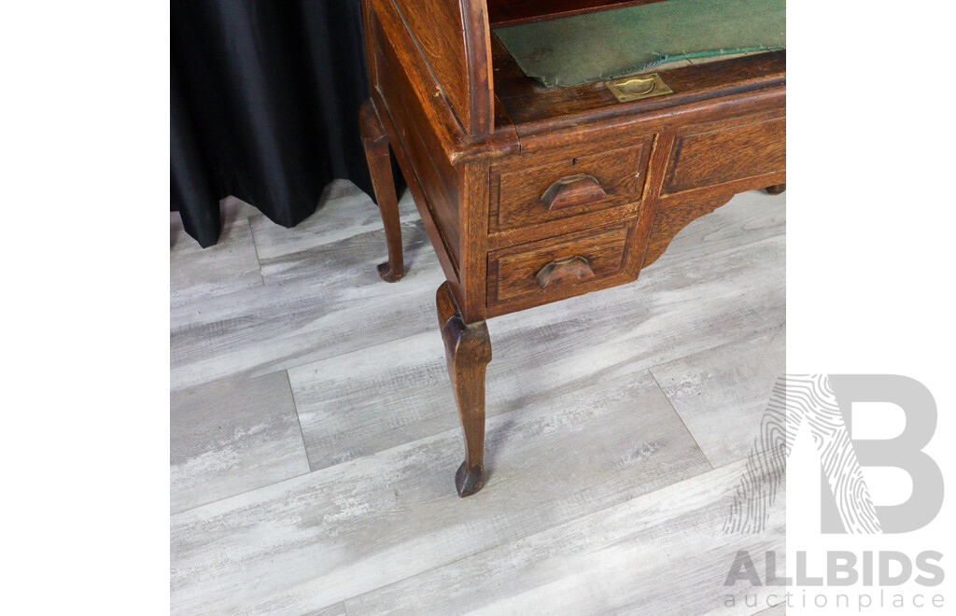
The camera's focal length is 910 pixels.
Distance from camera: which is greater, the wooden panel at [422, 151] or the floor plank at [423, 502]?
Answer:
floor plank
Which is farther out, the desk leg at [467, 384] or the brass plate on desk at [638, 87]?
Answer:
desk leg
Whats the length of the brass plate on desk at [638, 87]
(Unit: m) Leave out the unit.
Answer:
0.10
